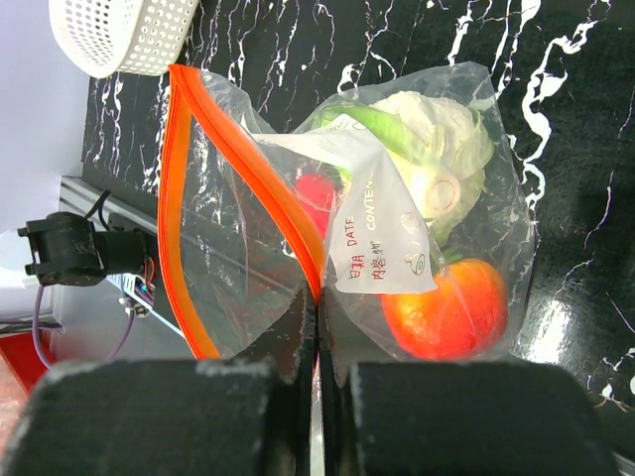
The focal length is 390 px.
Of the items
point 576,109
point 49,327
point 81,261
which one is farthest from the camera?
point 49,327

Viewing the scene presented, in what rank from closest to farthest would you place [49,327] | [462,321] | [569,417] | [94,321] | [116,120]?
1. [569,417]
2. [462,321]
3. [116,120]
4. [94,321]
5. [49,327]

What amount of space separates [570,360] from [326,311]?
252 millimetres

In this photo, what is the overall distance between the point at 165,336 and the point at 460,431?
59.7cm

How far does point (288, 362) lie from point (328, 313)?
0.113 feet

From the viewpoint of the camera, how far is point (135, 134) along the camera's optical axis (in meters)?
0.594

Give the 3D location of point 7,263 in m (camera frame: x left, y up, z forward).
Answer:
(0.349, -0.023, 0.427)

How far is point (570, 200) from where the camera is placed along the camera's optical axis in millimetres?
274

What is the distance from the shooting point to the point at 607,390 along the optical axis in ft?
0.874

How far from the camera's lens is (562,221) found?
0.911 ft

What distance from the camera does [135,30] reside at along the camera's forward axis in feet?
1.404

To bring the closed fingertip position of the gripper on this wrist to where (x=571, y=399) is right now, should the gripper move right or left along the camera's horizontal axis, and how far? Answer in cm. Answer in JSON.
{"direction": "right", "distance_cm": 2.3}

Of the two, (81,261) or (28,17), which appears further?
(28,17)

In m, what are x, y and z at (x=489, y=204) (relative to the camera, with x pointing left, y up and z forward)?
(-0.132, 0.029, 0.304)

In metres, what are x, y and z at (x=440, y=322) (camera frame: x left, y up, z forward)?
(-0.073, -0.050, 0.239)

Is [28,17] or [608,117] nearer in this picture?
[608,117]

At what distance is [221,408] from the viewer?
3.2cm

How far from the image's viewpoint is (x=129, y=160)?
23.86 inches

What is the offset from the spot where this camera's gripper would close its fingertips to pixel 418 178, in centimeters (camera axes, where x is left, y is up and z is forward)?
(-6.5, 6.1, 10.3)

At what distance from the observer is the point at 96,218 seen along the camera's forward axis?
25.64 inches

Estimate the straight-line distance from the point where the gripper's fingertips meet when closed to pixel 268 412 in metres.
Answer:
0.112

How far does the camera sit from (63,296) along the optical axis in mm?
763

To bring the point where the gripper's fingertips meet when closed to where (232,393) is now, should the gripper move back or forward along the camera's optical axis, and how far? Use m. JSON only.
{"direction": "back", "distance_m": 0.116}

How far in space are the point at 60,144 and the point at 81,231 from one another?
1.170 feet

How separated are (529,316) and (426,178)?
5.42 inches

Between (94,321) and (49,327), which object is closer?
(94,321)
